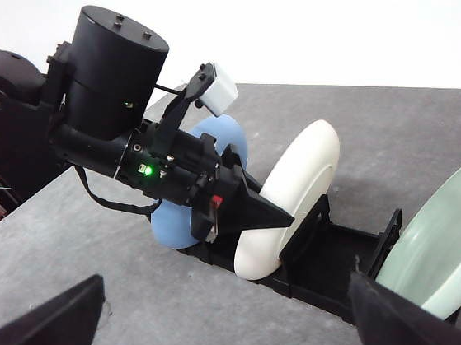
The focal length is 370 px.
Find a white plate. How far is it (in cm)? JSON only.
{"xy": [290, 198], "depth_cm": 34.6}
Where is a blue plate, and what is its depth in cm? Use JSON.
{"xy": [172, 226], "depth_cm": 46.5}
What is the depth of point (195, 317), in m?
0.476
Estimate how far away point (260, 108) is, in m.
0.839
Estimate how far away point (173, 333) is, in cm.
46.7
